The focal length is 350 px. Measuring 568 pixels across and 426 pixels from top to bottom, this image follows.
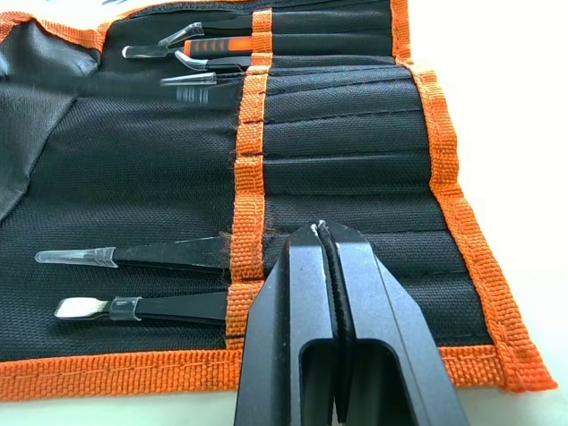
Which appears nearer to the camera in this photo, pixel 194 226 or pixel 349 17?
pixel 194 226

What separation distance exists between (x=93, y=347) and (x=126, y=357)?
0.037ft

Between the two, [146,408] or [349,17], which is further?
[349,17]

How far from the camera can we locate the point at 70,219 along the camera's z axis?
12.1 centimetres

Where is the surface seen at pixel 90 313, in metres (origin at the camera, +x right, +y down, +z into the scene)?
(-0.055, 0.029, 0.100)

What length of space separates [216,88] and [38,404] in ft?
0.414

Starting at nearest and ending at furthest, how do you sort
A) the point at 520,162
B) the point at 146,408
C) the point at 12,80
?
the point at 146,408 < the point at 520,162 < the point at 12,80

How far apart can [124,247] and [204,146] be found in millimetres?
45

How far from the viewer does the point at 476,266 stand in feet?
0.321

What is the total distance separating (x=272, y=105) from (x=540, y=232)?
0.099 meters

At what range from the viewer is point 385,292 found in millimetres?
68

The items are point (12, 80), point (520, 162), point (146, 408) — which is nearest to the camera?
point (146, 408)

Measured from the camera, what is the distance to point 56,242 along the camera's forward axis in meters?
0.115

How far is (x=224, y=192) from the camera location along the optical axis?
0.401ft

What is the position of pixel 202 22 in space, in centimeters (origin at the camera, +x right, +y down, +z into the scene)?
(-4.3, -10.1, 18.5)

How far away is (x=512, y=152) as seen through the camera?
115 mm

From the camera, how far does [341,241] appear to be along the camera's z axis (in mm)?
84

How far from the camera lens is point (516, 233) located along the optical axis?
9.9cm

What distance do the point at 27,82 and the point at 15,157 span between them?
0.047 metres

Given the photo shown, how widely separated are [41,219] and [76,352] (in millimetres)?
54

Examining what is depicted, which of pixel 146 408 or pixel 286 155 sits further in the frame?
pixel 286 155

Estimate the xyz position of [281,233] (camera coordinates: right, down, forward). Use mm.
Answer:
(-1, 6, 109)

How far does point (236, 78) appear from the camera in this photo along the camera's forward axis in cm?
15.5
